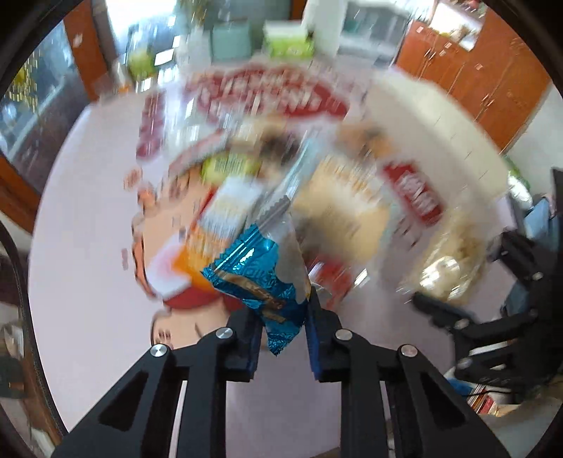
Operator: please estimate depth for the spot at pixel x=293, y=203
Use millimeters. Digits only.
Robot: 210
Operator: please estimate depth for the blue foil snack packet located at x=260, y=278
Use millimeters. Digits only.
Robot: 81
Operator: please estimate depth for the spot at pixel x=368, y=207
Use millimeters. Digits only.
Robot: 223
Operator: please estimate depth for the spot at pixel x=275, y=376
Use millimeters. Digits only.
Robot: 176
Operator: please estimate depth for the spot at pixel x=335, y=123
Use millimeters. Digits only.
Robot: 327
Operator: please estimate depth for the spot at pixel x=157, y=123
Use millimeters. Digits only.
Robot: 311
